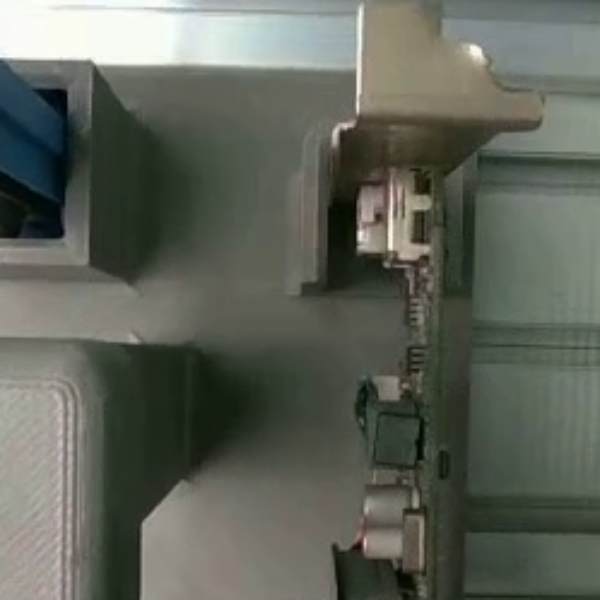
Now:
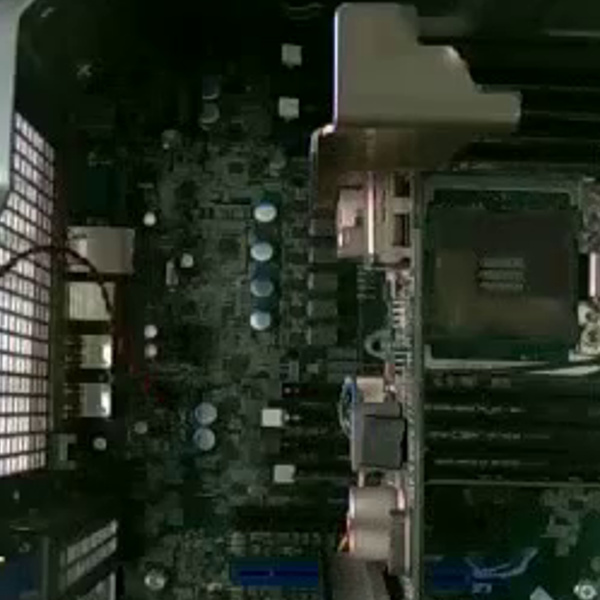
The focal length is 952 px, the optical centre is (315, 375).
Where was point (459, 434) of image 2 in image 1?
out of view
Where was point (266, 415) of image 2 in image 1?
out of view
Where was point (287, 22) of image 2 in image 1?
out of view
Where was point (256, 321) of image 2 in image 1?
out of view
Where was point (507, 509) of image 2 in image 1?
out of view
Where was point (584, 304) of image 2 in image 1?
out of view
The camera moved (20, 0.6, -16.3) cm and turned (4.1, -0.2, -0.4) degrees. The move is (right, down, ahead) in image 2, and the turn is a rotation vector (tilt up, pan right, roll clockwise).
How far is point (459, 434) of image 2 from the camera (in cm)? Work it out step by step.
Match in image 1: out of view, so can't triangulate
Depth by eye: about 36.1 cm
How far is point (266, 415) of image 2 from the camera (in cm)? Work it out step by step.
Match in image 1: out of view, so can't triangulate
Depth by eye: about 34.5 cm
